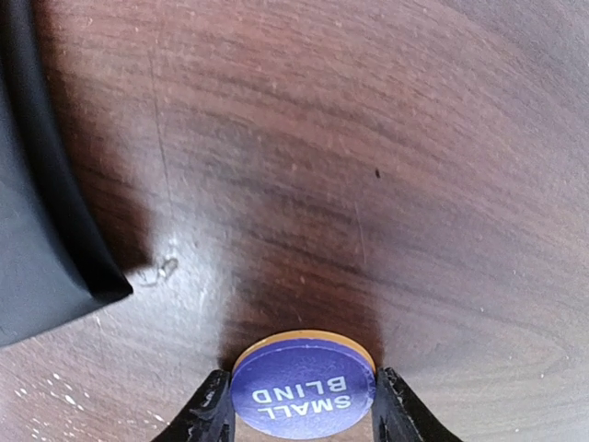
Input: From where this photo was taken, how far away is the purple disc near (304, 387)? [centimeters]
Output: 8.5 centimeters
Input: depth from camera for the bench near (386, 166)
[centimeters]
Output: 7.5 centimeters
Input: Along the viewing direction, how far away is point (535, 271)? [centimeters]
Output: 8.6 centimeters
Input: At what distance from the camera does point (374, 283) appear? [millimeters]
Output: 84 millimeters
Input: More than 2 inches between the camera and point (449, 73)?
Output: Yes
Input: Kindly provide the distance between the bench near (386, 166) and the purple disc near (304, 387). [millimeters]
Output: 67 millimeters
